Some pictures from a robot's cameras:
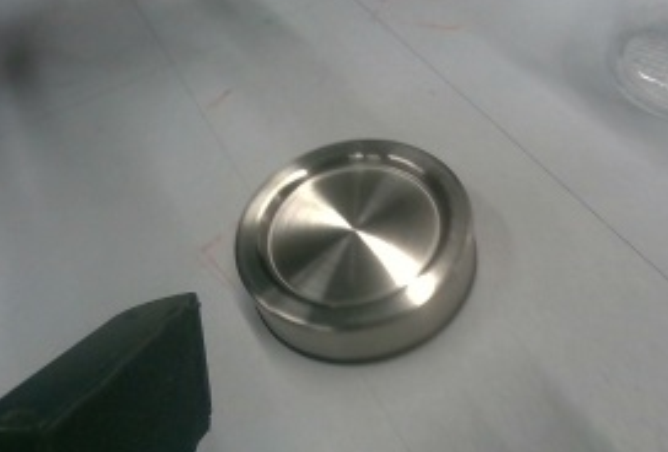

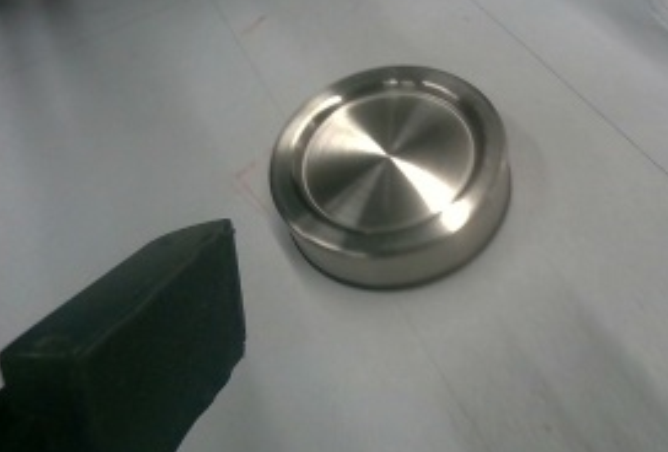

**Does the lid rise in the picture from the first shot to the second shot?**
yes

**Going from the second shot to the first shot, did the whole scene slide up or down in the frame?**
down

